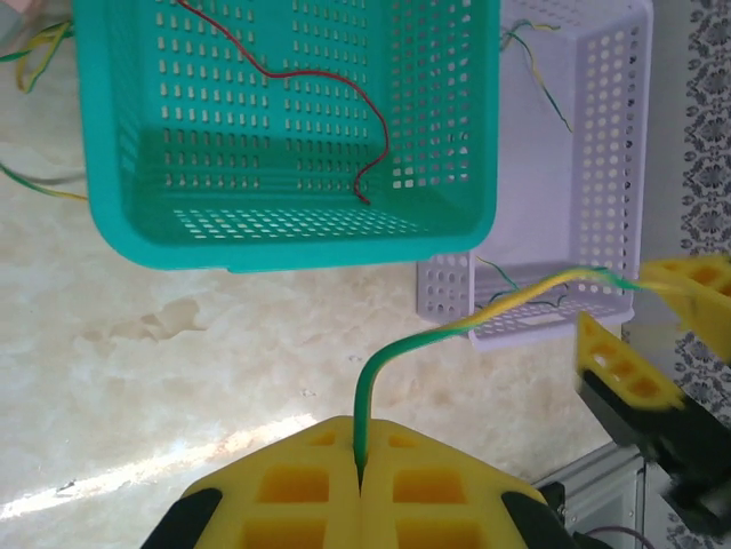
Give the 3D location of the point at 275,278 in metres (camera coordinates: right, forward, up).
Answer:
(-0.066, 0.362, 0.000)

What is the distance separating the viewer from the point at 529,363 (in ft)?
1.757

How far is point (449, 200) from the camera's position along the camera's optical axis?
35.1 centimetres

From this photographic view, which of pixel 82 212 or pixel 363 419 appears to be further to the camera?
pixel 82 212

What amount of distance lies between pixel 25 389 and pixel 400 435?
0.981ft

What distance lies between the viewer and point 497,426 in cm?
51.7

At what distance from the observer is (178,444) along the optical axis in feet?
1.096

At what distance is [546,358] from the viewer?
1.811 feet

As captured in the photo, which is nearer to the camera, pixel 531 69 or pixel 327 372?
pixel 327 372

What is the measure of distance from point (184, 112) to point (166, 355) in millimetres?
173

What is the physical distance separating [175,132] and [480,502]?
31.6 cm

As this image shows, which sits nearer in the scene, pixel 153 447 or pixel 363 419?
pixel 363 419

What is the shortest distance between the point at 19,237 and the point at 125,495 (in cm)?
19.0

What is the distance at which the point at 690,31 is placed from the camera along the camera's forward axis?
590 mm

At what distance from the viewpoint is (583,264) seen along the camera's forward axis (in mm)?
536

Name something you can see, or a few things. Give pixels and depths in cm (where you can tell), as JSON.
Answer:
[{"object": "teal basket", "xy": [286, 246], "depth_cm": 25.2}, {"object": "green-and-yellow wire", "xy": [457, 332]}, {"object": "worktop", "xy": [171, 378], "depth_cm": 32.8}, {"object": "lavender basket", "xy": [605, 137], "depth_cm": 50.3}]

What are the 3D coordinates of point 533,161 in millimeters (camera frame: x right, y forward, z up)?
(198, 504, 131)

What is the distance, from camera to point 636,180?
47.9 cm
